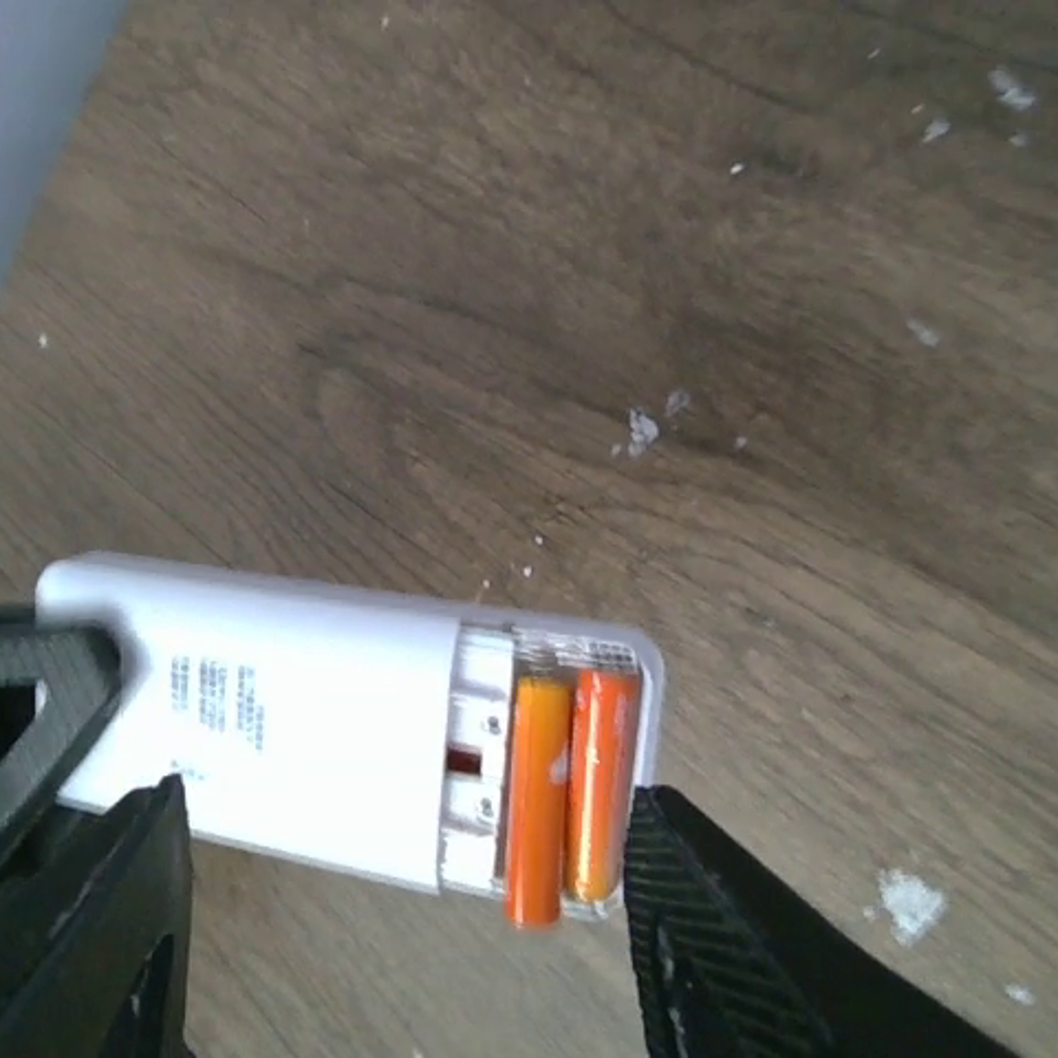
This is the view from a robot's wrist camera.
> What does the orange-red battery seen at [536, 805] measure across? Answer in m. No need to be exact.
Around 0.01 meters across.
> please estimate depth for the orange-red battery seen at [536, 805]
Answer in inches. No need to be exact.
The orange-red battery seen at [536, 805] sits about 6 inches away.
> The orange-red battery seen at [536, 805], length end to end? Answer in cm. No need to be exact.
close to 4 centimeters
